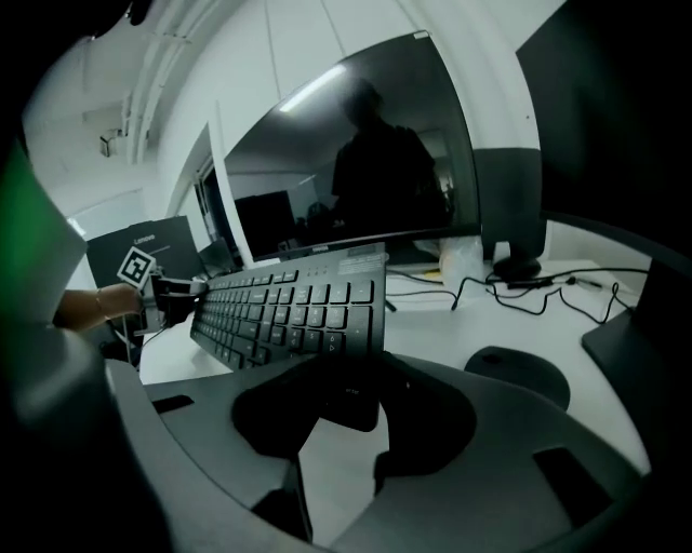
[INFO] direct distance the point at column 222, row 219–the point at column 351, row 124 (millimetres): 1577
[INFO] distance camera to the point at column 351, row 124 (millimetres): 221
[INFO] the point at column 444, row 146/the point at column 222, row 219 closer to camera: point at column 444, row 146
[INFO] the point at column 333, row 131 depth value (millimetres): 238
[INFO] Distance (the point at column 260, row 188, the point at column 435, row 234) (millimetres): 429
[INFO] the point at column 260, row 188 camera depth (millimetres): 368
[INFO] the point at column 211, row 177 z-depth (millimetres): 1068
